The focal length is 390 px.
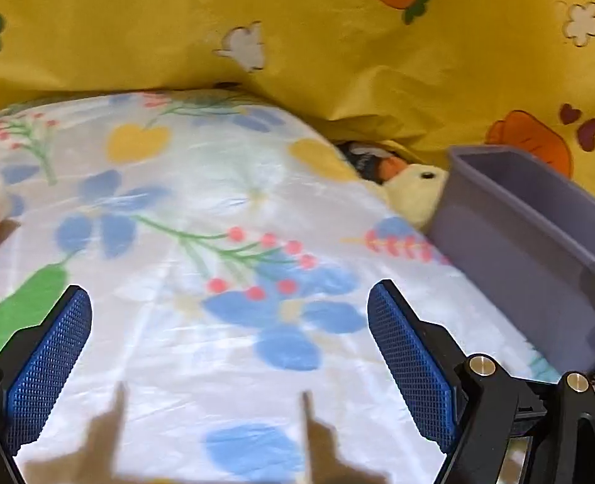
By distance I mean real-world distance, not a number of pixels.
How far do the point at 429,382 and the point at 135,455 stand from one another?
0.15 metres

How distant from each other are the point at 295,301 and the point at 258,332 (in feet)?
0.12

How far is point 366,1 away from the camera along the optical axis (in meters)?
0.44

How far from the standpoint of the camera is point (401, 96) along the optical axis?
1.863 feet

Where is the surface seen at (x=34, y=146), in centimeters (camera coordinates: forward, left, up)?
(29.1, 24.5, 8.4)

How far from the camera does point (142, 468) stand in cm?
15.0

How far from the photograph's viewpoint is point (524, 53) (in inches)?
17.47

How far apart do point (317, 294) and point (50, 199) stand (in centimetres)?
22.4

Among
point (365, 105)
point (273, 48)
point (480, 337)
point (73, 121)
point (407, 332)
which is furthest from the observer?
point (365, 105)

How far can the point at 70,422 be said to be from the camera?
154 millimetres

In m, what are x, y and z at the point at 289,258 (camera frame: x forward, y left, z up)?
(0.274, 0.005, -0.012)

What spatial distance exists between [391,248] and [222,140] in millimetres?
184

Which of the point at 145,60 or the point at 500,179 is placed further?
the point at 500,179

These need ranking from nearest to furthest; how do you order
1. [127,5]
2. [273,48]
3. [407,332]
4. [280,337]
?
[407,332]
[280,337]
[127,5]
[273,48]

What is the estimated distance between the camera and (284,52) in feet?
1.32

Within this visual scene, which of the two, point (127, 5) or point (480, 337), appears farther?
point (127, 5)

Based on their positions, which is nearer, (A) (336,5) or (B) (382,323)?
(B) (382,323)

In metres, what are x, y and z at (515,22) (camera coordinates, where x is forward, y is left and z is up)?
(0.437, -0.346, 0.302)

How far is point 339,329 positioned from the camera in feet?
0.80

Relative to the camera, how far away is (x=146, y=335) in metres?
0.21

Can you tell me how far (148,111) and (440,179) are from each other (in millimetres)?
351

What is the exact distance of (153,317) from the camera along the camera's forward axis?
21.7cm

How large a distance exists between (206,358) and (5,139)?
291 mm
